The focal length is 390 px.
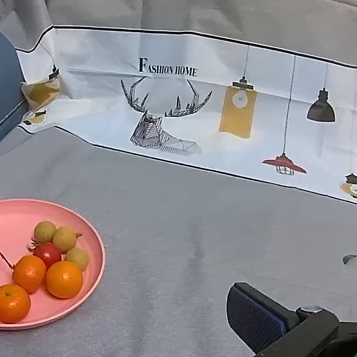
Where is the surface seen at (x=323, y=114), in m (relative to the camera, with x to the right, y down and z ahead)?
(0.291, -0.126, 0.748)

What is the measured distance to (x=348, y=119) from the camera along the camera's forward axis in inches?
29.14

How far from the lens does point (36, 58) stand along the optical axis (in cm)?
68.6

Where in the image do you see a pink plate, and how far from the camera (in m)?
(2,218), 0.457 m

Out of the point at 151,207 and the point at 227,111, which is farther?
the point at 227,111

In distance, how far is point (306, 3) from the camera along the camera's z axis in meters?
0.703

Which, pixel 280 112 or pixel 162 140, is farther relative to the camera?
pixel 280 112

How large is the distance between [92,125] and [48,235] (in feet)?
1.033

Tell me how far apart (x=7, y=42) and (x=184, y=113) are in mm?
366

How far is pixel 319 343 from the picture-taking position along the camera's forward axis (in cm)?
7.7

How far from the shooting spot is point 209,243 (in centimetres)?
50.4

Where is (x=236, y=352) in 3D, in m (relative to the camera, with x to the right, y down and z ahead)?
(0.063, 0.169, 0.365)

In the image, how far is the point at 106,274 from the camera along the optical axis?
43.3cm

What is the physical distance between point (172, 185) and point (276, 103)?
12.00 inches

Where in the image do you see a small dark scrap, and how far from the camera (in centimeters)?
(349, 257), 51.0 centimeters

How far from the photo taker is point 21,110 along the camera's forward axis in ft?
2.352

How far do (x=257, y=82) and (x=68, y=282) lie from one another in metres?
0.543

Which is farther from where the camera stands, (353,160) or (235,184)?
(353,160)

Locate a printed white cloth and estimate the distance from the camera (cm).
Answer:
[263, 122], 75.9 cm

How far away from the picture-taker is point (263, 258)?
1.605 feet
